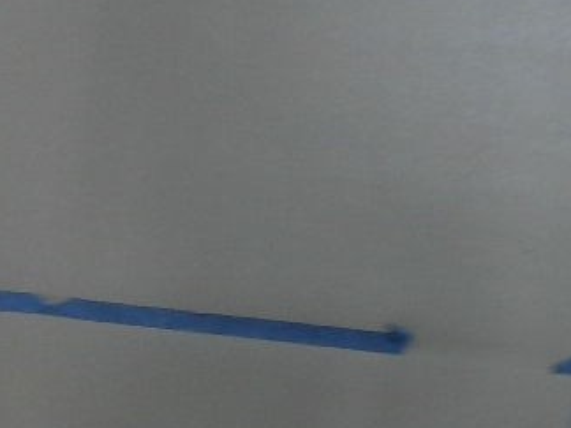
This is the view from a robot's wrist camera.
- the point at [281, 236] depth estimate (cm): 40.6
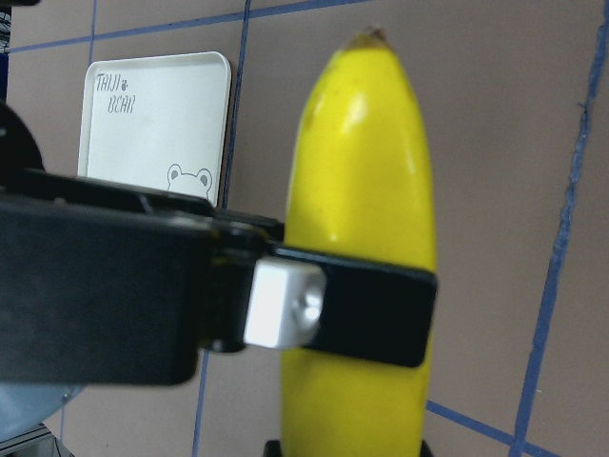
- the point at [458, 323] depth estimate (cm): 40.6
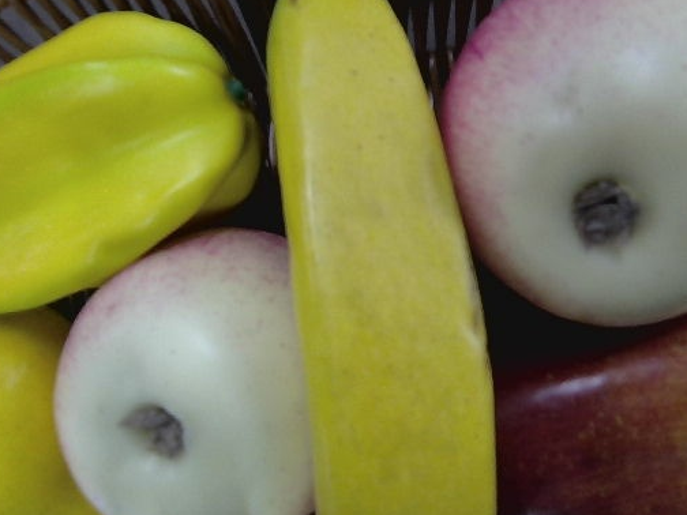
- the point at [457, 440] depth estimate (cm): 11.6
